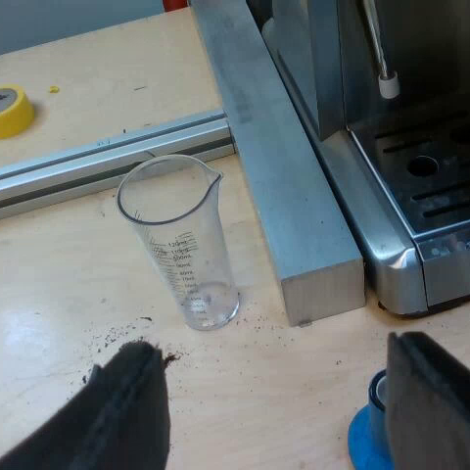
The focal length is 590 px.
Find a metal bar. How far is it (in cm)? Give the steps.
Pixel: (278, 165)
Edge pixels: (242, 164), (309, 143)
Apparent size = √((309 - 242)² + (164 - 143)²) = 70 px
True size ≈ 5.0 cm
Distance from the camera = focal length · true size / apparent size = 590 · 5.0 / 70 = 42.1 cm
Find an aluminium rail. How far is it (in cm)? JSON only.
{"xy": [78, 165], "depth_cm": 48.9}
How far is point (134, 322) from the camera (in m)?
0.411
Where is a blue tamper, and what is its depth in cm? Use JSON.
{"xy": [371, 431], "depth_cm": 29.6}
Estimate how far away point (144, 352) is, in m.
0.108
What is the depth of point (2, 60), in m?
0.687
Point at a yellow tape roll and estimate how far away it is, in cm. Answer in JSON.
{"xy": [3, 110], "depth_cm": 57.3}
